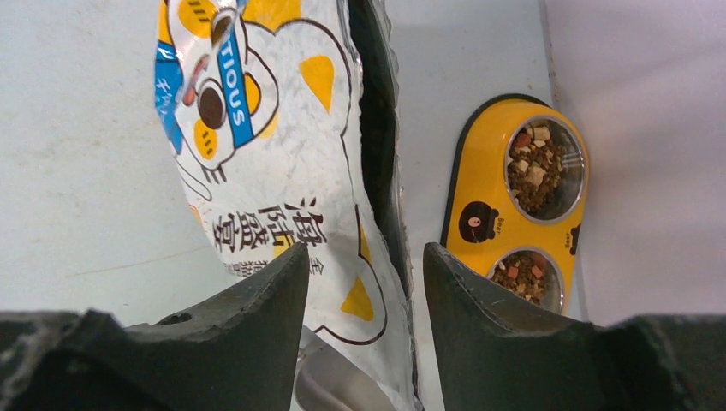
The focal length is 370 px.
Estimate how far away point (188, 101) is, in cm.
22.1
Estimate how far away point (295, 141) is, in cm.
17.3
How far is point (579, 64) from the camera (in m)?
0.511
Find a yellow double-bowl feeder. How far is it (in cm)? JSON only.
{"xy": [510, 226], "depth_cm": 44.9}
